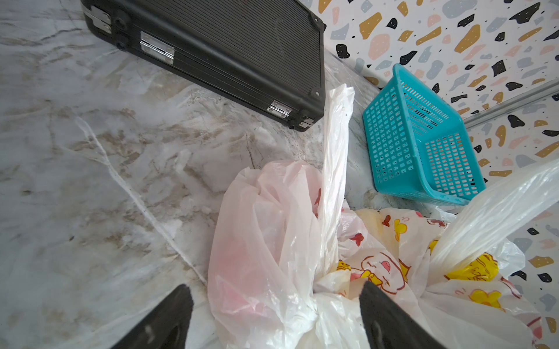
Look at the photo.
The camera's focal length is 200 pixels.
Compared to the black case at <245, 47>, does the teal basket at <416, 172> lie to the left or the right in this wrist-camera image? right
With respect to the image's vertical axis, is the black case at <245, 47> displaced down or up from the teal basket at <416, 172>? up
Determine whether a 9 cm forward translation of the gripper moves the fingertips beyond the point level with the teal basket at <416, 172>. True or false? false
